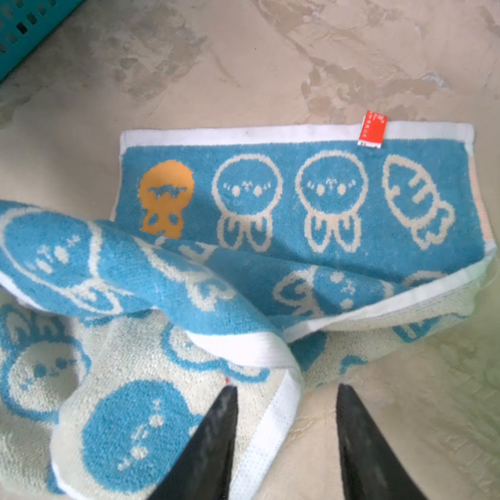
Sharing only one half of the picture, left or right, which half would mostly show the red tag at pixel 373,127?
right
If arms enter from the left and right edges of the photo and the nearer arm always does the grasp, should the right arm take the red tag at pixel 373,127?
yes
